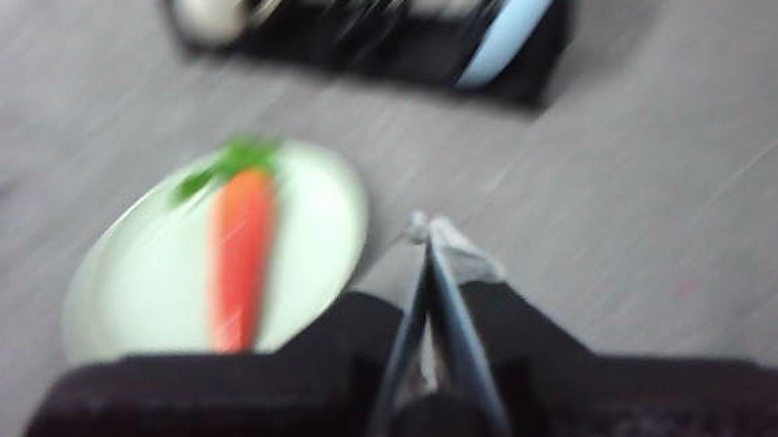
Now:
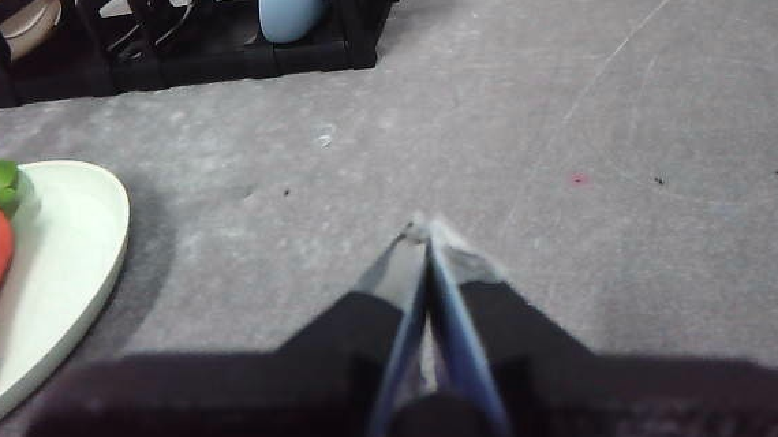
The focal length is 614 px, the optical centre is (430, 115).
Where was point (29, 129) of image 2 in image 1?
[261, 102]
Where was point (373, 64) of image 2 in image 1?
[541, 111]
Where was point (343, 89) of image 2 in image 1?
[515, 132]
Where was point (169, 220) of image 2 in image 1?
[380, 220]
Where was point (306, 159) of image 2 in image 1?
[483, 195]
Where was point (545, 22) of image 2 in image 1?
[700, 109]
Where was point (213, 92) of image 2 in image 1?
[409, 102]
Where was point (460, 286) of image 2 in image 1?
on the gripper
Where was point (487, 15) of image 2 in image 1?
[649, 85]
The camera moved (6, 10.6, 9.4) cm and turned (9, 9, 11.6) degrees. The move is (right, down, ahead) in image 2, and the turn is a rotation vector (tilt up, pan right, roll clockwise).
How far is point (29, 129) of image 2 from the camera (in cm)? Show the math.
Match in image 1: (261, 102)
Lens distortion: small
Without the rotation = (261, 102) rotated by (-9, -9, -11.6) degrees = (160, 248)
Shift in x = 160 - 29 = 131 px
Pixels from centre = 160 - 430 = -270 px
Depth = (focal length × move right - pixels from centre × move ahead) / shift = (614 × 6 - (-270) × 9.4) / 131 = (3684 - (-2538)) / 131 = 6222 / 131 = 47.5 cm
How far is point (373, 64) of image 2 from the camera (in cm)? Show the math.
Match in image 1: (541, 111)
Lens distortion: small
Without the rotation = (541, 111) rotated by (-9, -9, -11.6) degrees = (451, 194)
Shift in y = 194 - 64 = 130 px
Pixels from centre = 194 - 115 = 79 px
Depth = (focal length × move down - pixels from centre × move ahead) / shift = (614 × 10.6 - 79 × 9.4) / 130 = (6508.4 - 742.6) / 130 = 5765.8 / 130 = 44.4 cm
